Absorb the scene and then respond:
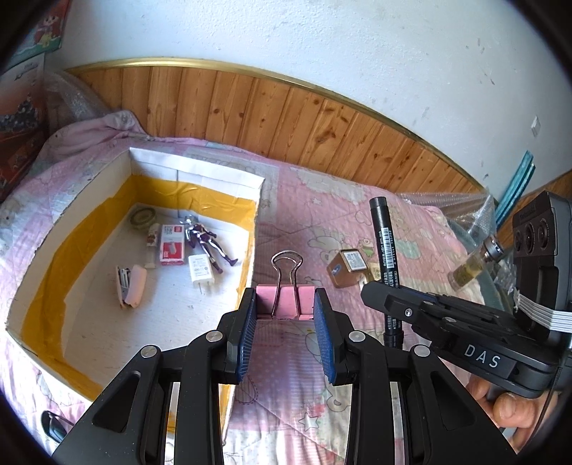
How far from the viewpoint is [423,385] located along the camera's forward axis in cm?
4.8

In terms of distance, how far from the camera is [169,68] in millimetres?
366

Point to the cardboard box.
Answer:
(86, 200)

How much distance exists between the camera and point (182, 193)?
31.6 centimetres

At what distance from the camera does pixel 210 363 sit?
0.214 ft

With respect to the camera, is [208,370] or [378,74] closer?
[208,370]

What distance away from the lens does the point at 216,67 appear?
389 mm

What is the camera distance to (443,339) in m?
0.08

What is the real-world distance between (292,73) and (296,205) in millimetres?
328

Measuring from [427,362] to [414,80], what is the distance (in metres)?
0.67

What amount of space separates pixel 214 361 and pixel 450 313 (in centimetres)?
11.9

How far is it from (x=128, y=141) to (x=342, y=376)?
66.1 centimetres

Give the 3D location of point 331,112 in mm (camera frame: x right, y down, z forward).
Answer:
(125, -323, 499)

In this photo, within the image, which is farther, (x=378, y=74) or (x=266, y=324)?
(x=378, y=74)

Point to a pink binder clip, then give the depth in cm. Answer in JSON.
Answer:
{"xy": [286, 302], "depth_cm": 11.9}

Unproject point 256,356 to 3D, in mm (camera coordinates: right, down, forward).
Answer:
(-34, 151, 251)

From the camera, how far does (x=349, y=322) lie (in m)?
0.09

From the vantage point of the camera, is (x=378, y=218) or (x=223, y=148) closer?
(x=378, y=218)

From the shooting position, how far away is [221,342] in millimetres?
76
